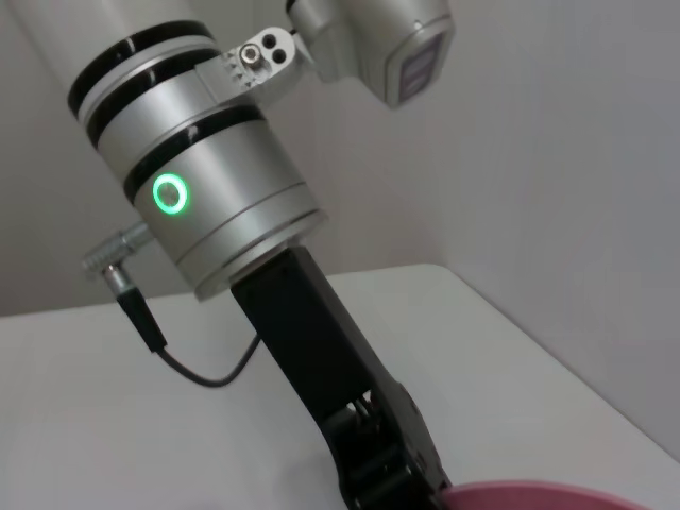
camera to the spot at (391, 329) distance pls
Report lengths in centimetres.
61.9cm
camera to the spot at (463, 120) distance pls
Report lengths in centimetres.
64.2cm
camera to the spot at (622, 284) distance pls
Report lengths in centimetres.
47.9cm
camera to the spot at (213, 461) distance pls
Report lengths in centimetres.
45.1cm
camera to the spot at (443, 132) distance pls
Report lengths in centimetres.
67.8cm
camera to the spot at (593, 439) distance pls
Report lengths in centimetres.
47.8cm
